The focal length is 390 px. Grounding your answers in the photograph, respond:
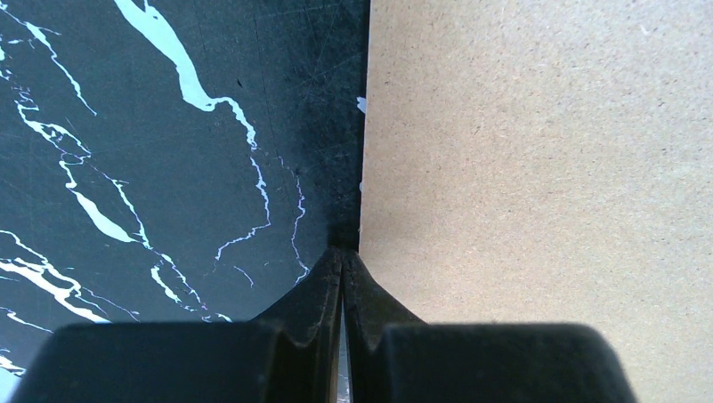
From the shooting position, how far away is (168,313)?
0.593ft

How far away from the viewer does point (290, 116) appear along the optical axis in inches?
4.20

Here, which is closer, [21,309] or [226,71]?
[226,71]

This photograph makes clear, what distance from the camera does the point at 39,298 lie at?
17.3 cm

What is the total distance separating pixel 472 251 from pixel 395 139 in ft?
0.183

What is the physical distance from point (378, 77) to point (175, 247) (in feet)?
0.338

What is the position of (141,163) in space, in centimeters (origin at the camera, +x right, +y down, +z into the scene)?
(-6.7, -1.2, 11.8)

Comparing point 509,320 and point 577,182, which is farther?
point 509,320

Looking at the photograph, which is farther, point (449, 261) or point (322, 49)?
point (449, 261)

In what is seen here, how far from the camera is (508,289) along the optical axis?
0.155m

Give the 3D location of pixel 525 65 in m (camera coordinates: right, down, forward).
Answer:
(0.040, -0.032, 0.092)

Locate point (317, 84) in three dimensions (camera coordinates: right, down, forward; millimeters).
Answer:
(-10, -30, 100)

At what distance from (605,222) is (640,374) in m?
0.133

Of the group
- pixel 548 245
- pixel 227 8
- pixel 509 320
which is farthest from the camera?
pixel 509 320

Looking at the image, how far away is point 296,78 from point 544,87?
2.43 inches

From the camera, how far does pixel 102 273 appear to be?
0.159 metres

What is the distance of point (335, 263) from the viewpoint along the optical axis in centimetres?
12.2

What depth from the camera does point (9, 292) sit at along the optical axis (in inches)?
6.67

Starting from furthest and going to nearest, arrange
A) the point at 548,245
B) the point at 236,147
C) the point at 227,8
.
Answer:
the point at 548,245
the point at 236,147
the point at 227,8

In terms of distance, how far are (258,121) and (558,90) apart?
0.258ft

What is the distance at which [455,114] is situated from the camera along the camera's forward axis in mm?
102

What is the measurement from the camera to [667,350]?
18.3 centimetres

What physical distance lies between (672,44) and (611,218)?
0.056 meters
